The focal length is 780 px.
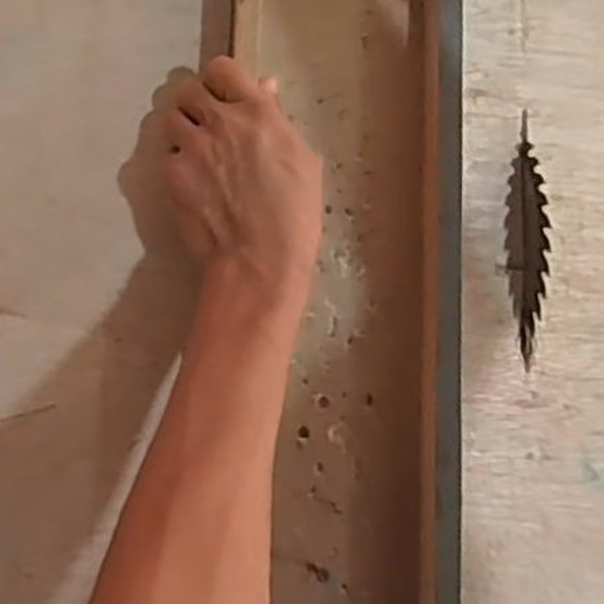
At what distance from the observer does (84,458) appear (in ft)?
1.587

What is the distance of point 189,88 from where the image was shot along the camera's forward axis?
1.516ft

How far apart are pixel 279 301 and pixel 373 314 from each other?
0.381ft

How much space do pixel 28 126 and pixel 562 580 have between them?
425 mm

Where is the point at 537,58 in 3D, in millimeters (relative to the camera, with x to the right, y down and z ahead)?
(155, -165, 539)

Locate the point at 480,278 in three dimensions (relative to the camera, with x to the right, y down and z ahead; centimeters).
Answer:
(10.9, -2.0, 53.3)

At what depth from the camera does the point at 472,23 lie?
530mm

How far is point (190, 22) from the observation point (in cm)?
49.0

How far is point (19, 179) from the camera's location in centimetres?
46.4

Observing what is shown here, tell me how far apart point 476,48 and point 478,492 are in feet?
0.921

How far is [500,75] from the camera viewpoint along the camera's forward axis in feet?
1.759

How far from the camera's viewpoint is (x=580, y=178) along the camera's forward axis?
545 millimetres

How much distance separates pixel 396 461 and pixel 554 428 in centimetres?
10.5

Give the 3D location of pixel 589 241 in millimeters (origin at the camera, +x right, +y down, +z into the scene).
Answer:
(179, -44, 548)

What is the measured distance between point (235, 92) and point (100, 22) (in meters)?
0.111

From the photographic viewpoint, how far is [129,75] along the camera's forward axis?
0.479m

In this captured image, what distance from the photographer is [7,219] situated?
465 millimetres
